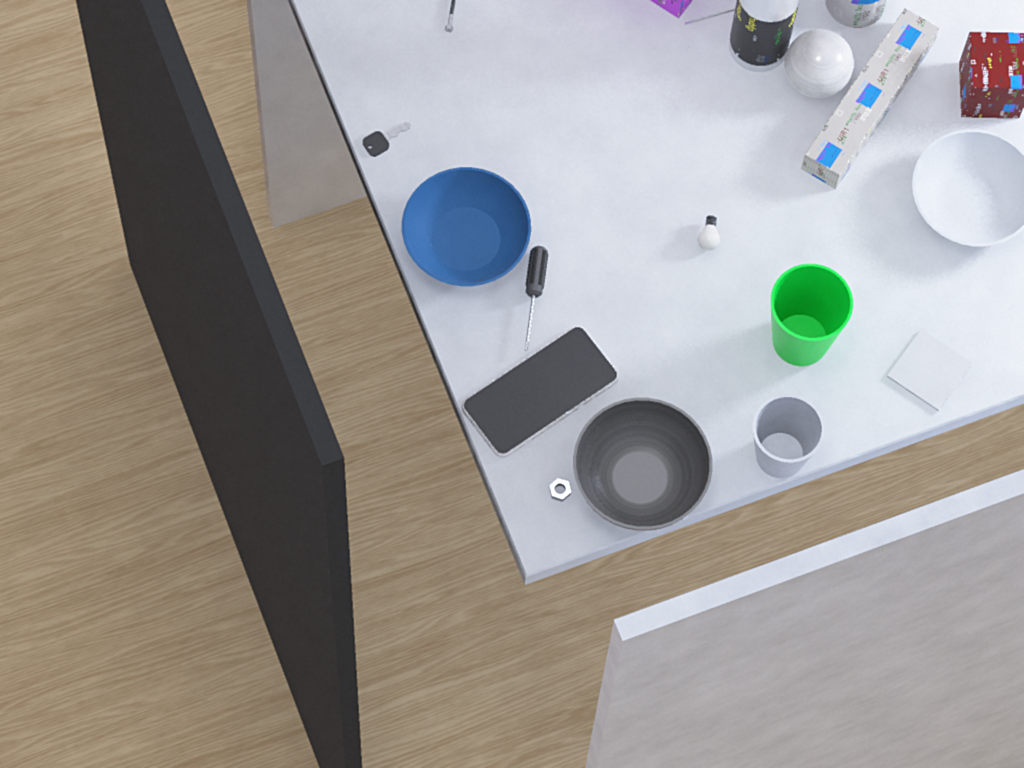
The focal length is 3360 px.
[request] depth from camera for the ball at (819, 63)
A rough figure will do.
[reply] 3.5 meters.
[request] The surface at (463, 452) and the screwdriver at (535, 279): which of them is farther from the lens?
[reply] The surface at (463, 452).
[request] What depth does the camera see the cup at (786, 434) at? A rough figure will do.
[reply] 3.4 meters.
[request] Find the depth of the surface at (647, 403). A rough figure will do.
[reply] 3.4 meters.
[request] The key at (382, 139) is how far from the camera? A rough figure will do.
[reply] 3.6 meters.
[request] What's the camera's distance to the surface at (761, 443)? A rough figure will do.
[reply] 3.4 meters.
